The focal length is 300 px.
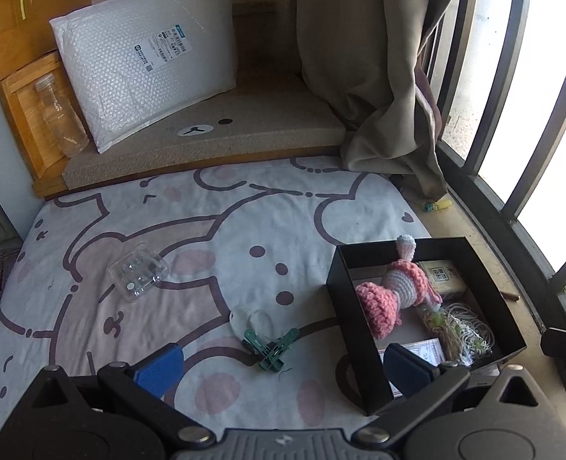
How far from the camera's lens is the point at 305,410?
10.24 inches

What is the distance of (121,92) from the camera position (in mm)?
494

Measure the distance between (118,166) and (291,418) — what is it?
1.627 feet

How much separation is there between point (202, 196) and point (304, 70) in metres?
0.42

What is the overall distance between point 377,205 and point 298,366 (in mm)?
306

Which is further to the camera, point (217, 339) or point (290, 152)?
point (290, 152)

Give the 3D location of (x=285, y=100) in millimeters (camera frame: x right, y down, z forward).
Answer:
(5, -298, 651)

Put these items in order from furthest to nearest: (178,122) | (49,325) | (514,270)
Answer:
(178,122) → (514,270) → (49,325)

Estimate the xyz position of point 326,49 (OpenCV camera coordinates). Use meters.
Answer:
(0.098, -0.420, 0.605)

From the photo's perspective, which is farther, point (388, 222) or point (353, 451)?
point (388, 222)

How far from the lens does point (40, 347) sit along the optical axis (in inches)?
11.15

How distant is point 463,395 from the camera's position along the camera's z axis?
0.243 ft

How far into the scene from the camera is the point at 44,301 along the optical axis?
334 millimetres

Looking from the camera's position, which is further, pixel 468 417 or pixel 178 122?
pixel 178 122

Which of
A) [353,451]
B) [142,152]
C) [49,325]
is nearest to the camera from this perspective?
[353,451]

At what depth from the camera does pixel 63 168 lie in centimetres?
48.2

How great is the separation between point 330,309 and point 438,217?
36.8 centimetres

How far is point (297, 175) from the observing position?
54.5 cm

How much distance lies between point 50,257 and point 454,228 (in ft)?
2.46

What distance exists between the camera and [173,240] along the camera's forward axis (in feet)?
1.38

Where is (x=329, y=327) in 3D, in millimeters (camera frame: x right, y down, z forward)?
(53, 110, 328)

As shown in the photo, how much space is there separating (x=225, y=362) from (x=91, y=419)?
260mm

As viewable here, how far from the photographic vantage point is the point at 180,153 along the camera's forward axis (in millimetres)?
515
